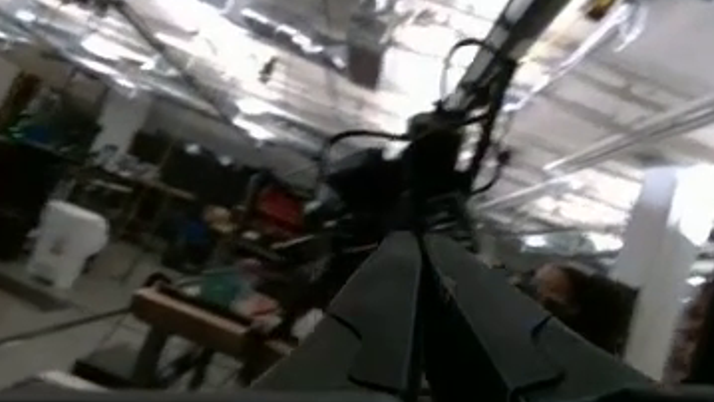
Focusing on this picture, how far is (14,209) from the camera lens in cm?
508.4

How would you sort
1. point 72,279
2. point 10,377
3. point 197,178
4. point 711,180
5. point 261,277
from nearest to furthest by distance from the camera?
point 261,277
point 10,377
point 711,180
point 72,279
point 197,178

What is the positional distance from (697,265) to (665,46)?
5.073 ft

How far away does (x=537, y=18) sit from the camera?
257.5cm

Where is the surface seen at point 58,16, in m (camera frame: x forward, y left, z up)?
(5.455, 2.569, 1.585)

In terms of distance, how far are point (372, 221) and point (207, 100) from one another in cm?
523.0

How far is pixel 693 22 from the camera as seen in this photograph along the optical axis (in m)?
3.364

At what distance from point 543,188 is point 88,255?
3.673m

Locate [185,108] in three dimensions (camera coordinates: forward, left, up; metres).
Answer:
(5.555, 1.480, 0.805)

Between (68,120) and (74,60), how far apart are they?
20.80 inches

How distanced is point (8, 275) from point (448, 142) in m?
4.909

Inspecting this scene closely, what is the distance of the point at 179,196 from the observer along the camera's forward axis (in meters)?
5.471

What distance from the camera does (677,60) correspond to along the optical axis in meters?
3.768

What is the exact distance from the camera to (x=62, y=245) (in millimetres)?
4975

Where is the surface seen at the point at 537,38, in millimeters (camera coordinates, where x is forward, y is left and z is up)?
(2782, -797, 715)

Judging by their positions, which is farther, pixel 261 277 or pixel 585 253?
pixel 585 253

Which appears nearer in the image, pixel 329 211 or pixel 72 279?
pixel 329 211

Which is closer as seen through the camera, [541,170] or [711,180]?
[711,180]

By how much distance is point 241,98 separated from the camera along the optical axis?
5.591m

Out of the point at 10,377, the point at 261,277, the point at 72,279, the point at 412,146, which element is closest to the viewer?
the point at 412,146

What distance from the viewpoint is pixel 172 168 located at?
548.7 cm

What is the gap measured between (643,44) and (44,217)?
4.423m

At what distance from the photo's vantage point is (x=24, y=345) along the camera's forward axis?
3.607 m
